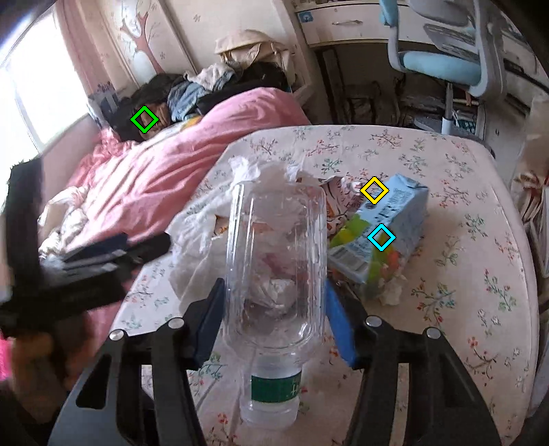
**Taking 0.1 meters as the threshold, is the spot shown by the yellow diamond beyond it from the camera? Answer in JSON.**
{"answer": true}

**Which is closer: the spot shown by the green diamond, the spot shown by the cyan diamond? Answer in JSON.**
{"answer": "spot shown by the cyan diamond"}

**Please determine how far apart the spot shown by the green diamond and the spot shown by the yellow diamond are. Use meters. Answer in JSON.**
{"answer_m": 1.152}

